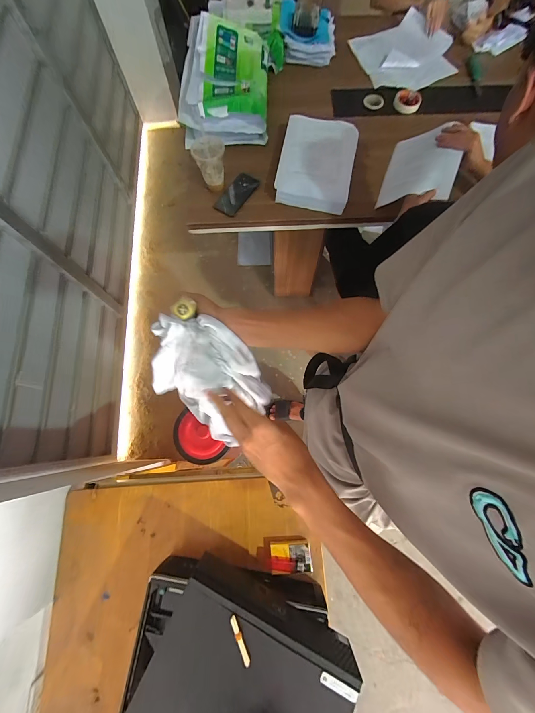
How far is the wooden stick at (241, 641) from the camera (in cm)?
41.0
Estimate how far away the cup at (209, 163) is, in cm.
82.2
